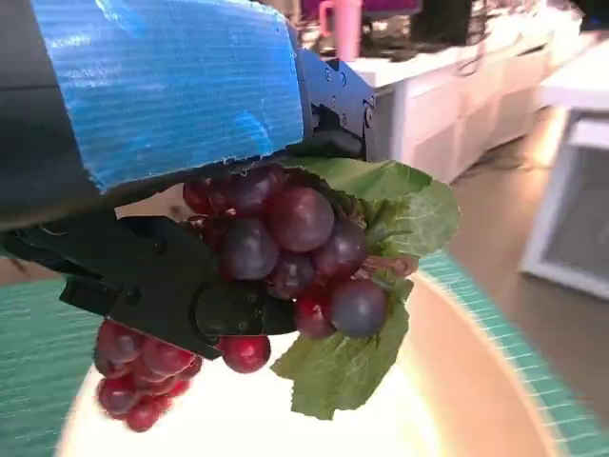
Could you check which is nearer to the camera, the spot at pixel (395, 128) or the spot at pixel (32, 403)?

spot at pixel (32, 403)

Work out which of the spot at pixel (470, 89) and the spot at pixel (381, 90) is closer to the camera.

spot at pixel (381, 90)

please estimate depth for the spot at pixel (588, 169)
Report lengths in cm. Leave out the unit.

101.8

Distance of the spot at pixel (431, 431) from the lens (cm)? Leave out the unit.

22.4

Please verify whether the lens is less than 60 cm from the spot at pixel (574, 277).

no

